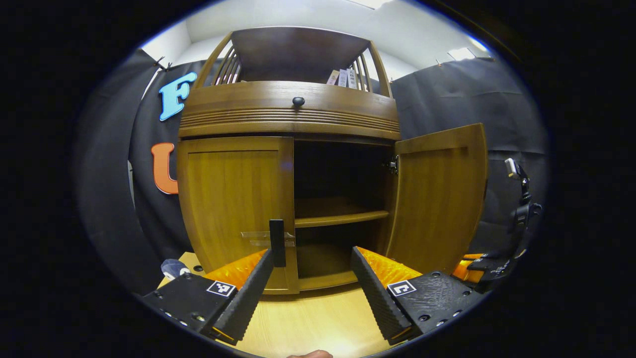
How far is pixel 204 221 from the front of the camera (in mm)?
278

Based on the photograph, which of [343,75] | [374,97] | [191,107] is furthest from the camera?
[343,75]

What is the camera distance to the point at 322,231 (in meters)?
0.719

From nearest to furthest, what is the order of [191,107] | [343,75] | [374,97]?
[191,107] < [374,97] < [343,75]

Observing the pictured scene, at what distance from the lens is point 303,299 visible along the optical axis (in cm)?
41.8

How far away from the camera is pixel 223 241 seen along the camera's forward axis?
0.298m

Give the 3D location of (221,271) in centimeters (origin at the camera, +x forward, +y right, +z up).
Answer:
(8.3, -7.0, -7.6)

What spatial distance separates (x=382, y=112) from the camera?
348 millimetres

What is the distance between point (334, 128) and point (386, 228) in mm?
332

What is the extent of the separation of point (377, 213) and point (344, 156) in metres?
0.330

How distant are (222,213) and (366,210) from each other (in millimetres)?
361

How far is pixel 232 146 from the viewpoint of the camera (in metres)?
0.276

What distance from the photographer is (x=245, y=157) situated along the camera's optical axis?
0.287 m

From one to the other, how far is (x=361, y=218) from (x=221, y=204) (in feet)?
1.061

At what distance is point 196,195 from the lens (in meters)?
0.265

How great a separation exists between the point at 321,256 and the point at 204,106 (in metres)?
0.691

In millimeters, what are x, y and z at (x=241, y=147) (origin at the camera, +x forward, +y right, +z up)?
(281, -148, 73)

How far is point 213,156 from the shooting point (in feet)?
0.876

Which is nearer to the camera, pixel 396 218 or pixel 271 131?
pixel 271 131

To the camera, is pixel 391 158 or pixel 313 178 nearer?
pixel 391 158

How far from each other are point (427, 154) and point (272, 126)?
12.86 inches

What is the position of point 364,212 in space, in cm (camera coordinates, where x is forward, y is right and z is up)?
(40.4, 12.8, -9.6)

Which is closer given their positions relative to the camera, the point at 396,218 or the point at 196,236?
the point at 196,236
